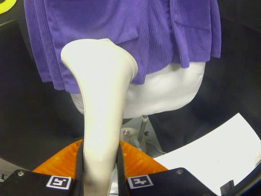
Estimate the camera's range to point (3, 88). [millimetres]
159
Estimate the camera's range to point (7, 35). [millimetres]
167
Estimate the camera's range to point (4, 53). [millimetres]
163
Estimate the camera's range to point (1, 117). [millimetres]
145
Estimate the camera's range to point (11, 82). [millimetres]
186
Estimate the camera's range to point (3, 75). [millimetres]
159
